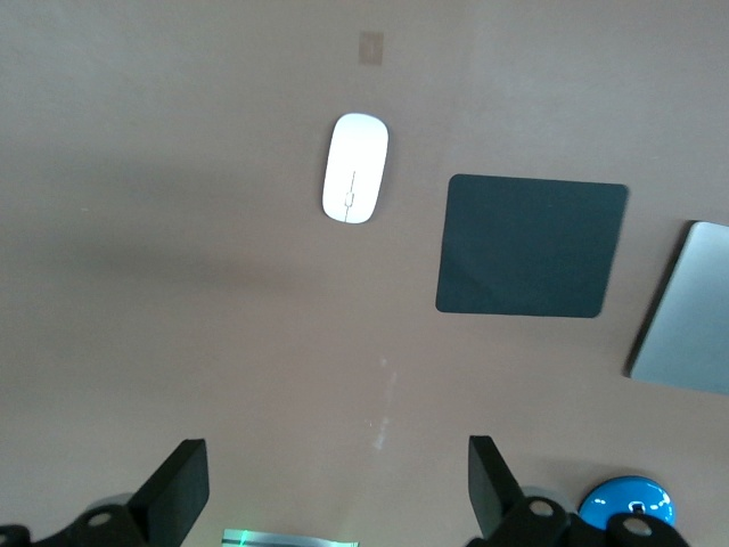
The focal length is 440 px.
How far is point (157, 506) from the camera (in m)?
0.115
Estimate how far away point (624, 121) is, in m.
0.472
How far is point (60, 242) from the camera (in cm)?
48.4
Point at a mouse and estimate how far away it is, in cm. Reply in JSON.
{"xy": [358, 150], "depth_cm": 45.5}
